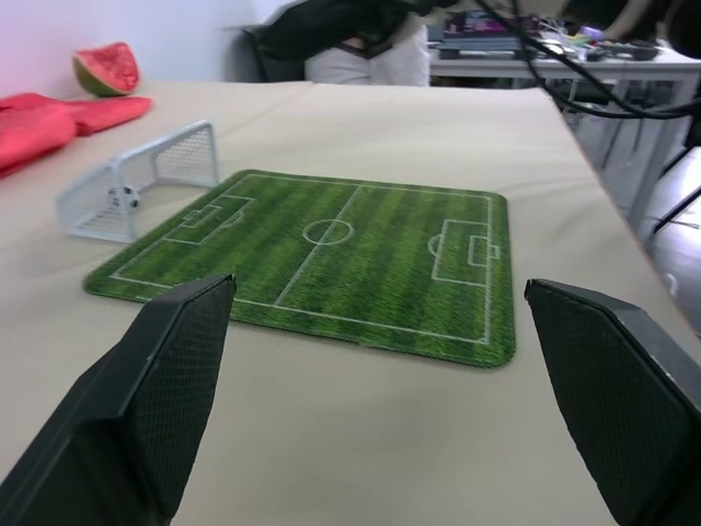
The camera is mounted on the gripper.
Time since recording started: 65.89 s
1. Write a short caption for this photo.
Gripper facing a toy football pitch
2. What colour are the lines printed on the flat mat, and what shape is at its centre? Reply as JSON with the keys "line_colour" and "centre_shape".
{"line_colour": "white", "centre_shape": "circle"}
3. delta depth the spot at pixel (593, 217) vs the spot at pixel (610, 435)?
22.6cm.
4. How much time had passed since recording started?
65.89 s
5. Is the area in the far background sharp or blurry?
Somewhat blurry
6. How far is the goal near (141, 180) from me, looking through this camera?
38.0cm.
